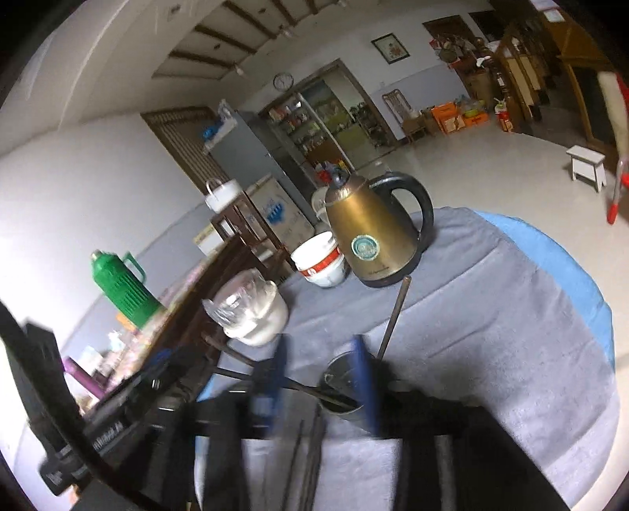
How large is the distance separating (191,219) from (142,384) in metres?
2.35

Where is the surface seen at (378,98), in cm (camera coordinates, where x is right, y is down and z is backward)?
(108.3, -321.5, -336.9)

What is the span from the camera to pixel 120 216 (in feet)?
4.55

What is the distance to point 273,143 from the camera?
284.3 centimetres

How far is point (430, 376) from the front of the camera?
28.3 centimetres

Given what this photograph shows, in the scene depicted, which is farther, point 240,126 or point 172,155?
point 240,126

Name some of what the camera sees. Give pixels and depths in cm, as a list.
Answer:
- holder (340, 374): 28.2 cm

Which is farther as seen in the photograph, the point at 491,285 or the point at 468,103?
the point at 468,103

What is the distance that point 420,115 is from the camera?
319.6cm

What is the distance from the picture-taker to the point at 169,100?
2.09 metres

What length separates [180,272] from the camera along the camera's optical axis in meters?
1.77

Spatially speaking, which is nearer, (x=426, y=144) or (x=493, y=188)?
(x=493, y=188)

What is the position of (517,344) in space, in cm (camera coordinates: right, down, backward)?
(25.8, 8.7, -22.4)

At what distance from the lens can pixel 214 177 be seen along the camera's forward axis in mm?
2592

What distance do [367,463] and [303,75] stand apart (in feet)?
15.99

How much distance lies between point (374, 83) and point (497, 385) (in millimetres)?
4734

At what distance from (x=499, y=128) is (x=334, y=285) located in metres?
3.44

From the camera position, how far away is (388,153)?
3.88 m
